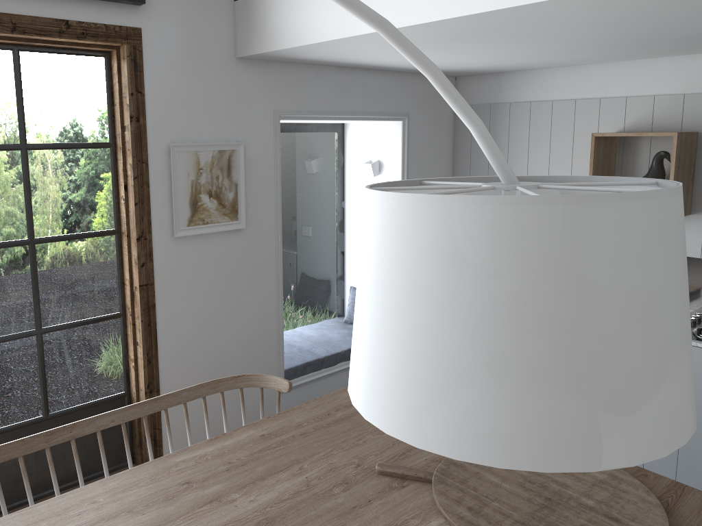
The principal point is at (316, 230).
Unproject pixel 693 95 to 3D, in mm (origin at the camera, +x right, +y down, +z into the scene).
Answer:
(2039, -731, 3277)

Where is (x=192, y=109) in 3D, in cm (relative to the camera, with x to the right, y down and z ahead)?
(-63, -62, 309)

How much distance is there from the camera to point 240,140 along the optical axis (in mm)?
3290

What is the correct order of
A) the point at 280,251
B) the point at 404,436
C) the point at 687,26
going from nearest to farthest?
the point at 404,436 < the point at 687,26 < the point at 280,251

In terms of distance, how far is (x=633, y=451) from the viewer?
2.09 feet

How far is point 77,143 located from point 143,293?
79 cm

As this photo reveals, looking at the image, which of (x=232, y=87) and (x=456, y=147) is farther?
(x=456, y=147)

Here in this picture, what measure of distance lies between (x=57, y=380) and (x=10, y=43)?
1577mm

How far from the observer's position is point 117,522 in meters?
1.58

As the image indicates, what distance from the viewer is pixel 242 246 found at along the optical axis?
3380 millimetres

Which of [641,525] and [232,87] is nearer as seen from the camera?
[641,525]

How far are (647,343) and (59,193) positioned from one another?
8.91 feet

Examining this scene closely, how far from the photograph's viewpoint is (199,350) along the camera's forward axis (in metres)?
3.27

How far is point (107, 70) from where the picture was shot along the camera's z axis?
292 cm

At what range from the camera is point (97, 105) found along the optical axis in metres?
2.91

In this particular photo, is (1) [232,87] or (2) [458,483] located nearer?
(2) [458,483]

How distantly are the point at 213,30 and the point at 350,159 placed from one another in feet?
5.64

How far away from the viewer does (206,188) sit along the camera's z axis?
3.17m

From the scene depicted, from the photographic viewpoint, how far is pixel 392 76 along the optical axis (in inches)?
157

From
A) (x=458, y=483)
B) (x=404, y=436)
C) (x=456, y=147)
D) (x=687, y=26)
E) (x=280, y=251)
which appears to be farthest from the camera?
(x=456, y=147)

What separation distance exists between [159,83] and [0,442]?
1.84m

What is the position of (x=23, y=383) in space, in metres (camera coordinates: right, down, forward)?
(-1.37, 0.72, 2.84)

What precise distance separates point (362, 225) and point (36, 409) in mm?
2645
